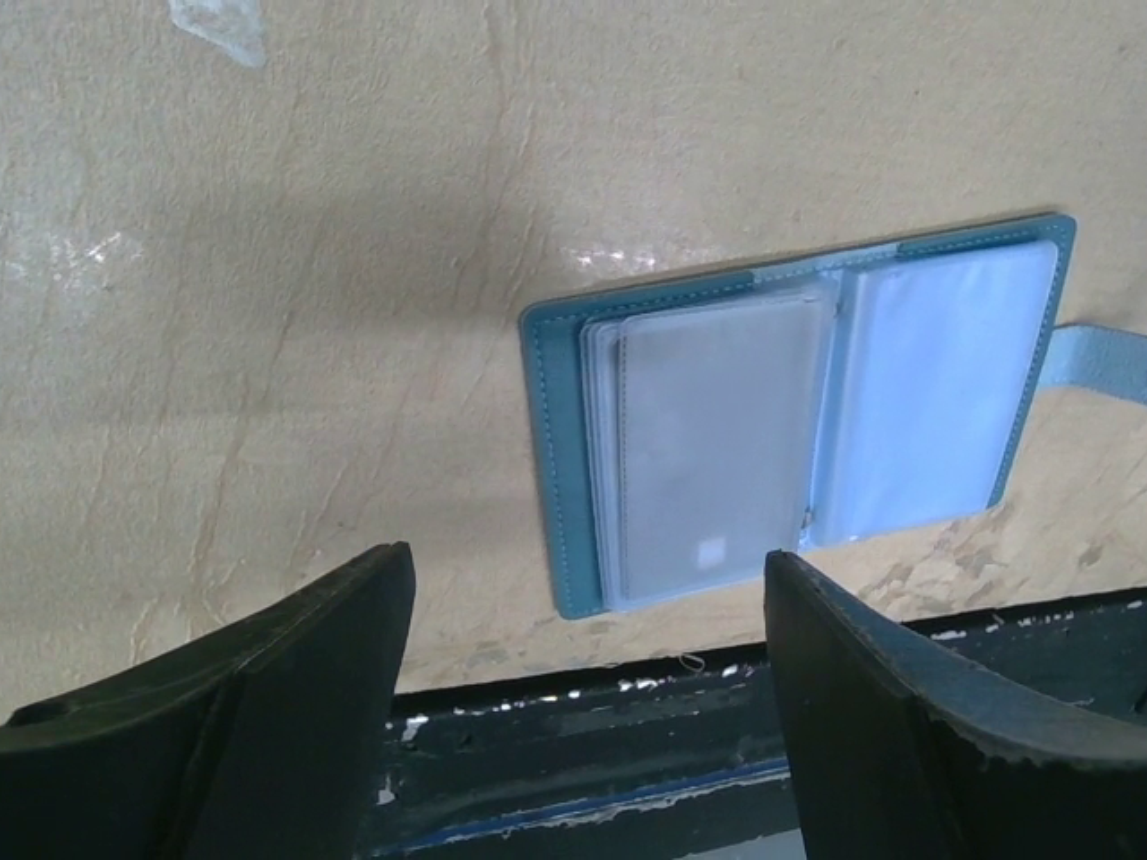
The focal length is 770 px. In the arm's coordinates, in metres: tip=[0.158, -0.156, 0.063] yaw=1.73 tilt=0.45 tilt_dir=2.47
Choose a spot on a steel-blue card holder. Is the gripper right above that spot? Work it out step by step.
Steel-blue card holder: pixel (1129, 366)
Going straight down, the gripper lands at: (516, 421)
Error right in the picture ≈ 0.185 m
Error up in the picture ≈ -0.002 m
Picture right, in the arm's axes = (cos(yaw), sin(yaw)) = (cos(1.73), sin(1.73)) = (-0.159, 0.987)
Picture up, in the arm's axes = (-sin(yaw), cos(yaw)) = (-0.987, -0.159)
Move = error right × picture right + error up × picture up = 0.185 × (-0.159, 0.987) + (-0.002) × (-0.987, -0.159) = (-0.027, 0.183) m
Goal = tip + move = (0.158, -0.156) + (-0.027, 0.183) = (0.131, 0.027) m
Distance to move = √((-0.027)² + 0.183²) = 0.185 m
Lined up (within 0.02 m)? 0.185 ≥ 0.02, so no
